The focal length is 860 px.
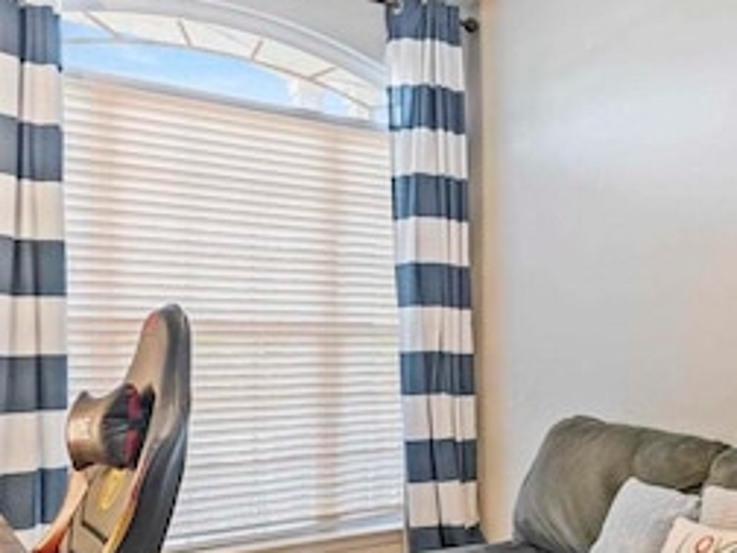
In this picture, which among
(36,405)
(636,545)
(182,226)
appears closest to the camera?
(636,545)

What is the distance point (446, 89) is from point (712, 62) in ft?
4.26

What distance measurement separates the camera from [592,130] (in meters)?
3.41

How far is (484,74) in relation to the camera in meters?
4.08

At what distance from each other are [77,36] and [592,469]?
2422mm

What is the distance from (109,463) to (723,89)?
2240 millimetres

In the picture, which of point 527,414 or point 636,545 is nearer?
point 636,545

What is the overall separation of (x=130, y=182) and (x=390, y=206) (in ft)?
3.63

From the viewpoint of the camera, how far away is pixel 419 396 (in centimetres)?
372

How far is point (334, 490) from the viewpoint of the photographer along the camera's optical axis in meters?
3.79

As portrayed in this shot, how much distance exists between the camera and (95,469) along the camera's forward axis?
182 cm

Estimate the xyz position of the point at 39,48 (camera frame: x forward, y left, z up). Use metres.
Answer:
(3.12, 1.05, 0.74)

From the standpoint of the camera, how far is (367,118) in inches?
156

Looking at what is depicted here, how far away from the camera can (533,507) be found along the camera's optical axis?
2.93 m

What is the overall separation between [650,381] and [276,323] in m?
1.57

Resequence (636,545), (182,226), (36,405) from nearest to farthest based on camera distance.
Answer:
(636,545) < (36,405) < (182,226)

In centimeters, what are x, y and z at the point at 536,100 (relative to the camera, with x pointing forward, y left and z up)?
(374, -75, 76)

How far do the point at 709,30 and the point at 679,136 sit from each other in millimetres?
366

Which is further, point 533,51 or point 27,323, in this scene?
point 533,51

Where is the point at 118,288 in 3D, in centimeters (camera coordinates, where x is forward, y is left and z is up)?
(344, 90, -5)

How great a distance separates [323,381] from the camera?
381cm

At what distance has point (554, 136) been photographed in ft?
11.9

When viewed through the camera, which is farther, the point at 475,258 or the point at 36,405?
the point at 475,258
